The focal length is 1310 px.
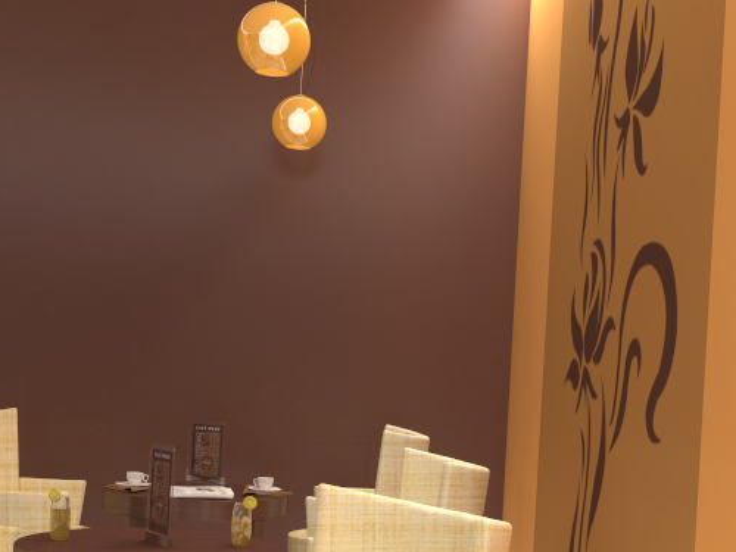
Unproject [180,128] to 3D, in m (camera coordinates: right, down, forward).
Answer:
(-1.09, -0.85, 7.80)

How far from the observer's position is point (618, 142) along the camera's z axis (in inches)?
181

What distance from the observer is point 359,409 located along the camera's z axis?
7.75m

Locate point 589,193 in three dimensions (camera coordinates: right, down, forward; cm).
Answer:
(88, -33, 519)

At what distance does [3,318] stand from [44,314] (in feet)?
0.74

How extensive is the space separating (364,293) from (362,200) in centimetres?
55

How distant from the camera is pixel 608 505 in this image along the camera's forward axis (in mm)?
4326

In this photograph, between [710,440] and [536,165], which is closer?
[710,440]

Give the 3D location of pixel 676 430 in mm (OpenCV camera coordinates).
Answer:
(824, 411, 3428)

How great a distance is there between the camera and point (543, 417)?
6.13 meters

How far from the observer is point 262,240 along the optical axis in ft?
25.6

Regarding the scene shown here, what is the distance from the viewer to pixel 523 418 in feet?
22.9

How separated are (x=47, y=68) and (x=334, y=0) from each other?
1706mm

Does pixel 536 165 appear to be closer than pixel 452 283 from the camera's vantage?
Yes

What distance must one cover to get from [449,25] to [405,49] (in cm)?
30

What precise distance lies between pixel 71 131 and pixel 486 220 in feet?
8.08

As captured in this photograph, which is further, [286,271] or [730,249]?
[286,271]

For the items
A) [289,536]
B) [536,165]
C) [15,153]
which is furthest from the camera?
[15,153]

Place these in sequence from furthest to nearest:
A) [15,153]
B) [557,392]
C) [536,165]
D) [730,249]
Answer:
[15,153] > [536,165] > [557,392] > [730,249]

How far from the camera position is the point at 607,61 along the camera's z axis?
4.98 m

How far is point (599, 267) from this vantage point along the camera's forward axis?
4.83 metres

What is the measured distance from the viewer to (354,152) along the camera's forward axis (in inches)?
309

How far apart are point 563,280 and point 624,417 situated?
1.69 meters
